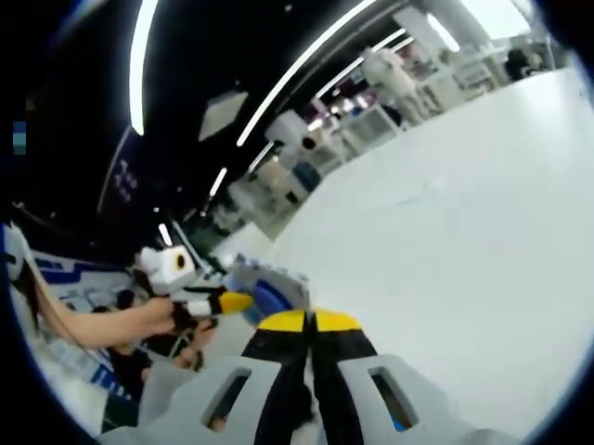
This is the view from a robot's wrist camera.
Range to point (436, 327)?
roughly 16.6 cm
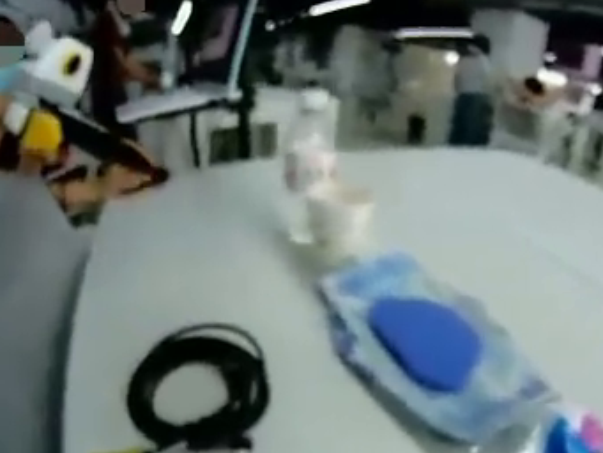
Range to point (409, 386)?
roughly 22.9 cm
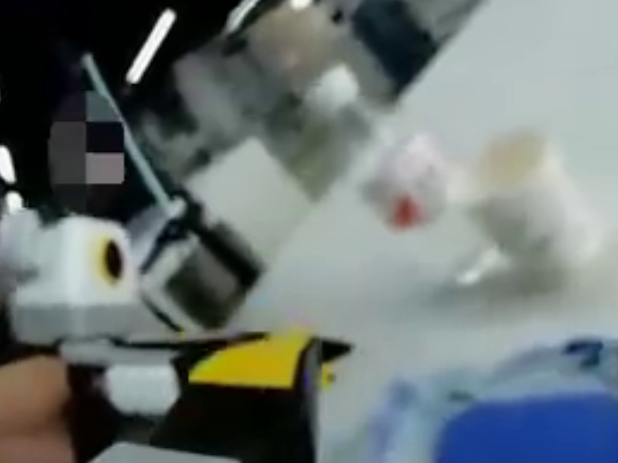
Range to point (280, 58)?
roughly 508.1 cm
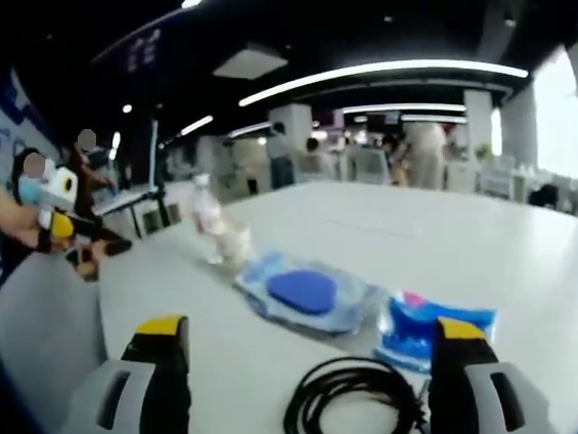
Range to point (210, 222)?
roughly 39.6 cm
